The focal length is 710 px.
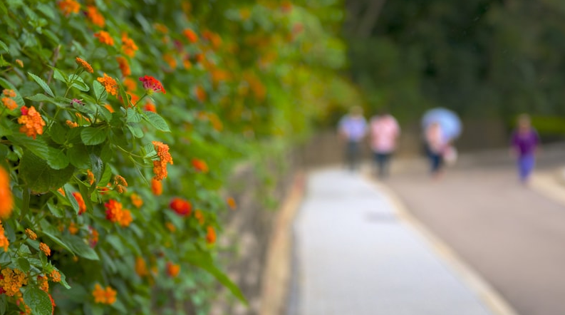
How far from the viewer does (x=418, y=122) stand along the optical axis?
3291cm

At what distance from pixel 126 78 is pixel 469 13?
33749mm

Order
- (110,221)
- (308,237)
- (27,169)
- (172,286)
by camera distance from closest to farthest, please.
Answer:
1. (27,169)
2. (110,221)
3. (172,286)
4. (308,237)

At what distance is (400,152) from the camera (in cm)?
3226

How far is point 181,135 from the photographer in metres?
2.92

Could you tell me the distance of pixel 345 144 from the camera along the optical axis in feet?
80.9

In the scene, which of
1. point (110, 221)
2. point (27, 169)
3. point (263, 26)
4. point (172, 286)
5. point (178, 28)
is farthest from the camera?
point (263, 26)

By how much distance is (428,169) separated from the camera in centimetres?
2596

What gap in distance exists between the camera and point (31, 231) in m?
1.46

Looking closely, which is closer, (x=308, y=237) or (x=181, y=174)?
(x=181, y=174)

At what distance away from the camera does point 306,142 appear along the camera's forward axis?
2318cm

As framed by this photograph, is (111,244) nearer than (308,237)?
Yes

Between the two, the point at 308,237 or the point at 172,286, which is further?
the point at 308,237

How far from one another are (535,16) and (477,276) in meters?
28.5

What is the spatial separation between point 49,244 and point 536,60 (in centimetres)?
3775

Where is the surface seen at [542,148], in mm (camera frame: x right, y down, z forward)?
(14607, -503, 40265)

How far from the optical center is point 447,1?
3336cm

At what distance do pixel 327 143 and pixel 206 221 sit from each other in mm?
24784

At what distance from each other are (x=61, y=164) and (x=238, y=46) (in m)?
5.45

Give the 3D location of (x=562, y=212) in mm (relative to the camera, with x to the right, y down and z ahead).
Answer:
(5255, 1036, 13475)

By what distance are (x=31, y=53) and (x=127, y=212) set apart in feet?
1.79

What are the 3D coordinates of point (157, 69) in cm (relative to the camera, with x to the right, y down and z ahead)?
(-52, -37, 293)

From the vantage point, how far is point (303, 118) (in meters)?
15.2
